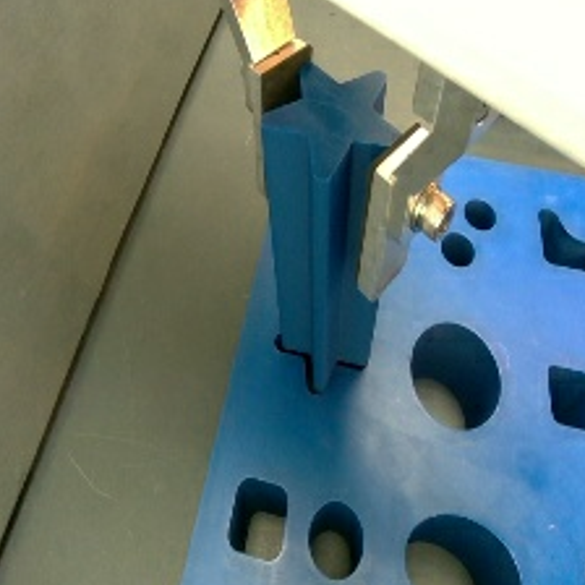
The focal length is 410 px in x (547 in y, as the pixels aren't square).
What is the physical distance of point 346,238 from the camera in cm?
14.3

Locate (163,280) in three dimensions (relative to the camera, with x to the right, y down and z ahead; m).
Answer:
(-0.091, -0.006, 0.289)

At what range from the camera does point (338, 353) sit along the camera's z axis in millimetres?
185

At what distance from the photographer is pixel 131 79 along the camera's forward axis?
329 millimetres

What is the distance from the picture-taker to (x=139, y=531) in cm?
21.9

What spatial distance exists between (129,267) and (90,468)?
108mm

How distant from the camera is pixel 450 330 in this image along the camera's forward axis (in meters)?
0.213

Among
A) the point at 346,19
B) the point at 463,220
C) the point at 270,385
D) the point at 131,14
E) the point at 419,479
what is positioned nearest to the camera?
the point at 419,479

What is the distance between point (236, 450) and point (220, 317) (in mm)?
101

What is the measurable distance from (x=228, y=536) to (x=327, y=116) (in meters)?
0.132

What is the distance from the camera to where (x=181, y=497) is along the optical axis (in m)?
0.226

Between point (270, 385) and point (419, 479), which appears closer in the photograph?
point (419, 479)

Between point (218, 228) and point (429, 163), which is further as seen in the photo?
point (218, 228)

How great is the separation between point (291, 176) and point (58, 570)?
0.655 ft

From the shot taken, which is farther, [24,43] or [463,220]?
[24,43]

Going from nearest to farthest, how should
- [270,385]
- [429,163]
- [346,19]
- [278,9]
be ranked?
[429,163] < [278,9] < [270,385] < [346,19]

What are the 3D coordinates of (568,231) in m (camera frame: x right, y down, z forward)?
(0.160, -0.027, 0.233)

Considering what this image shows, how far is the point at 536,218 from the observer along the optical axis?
0.779 feet

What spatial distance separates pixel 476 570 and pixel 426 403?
70 millimetres

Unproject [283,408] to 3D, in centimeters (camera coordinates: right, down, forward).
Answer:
(-0.4, 4.1, 19.3)

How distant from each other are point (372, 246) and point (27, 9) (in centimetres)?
28.6

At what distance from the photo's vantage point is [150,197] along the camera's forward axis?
32.2 cm

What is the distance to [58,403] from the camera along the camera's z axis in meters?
0.252
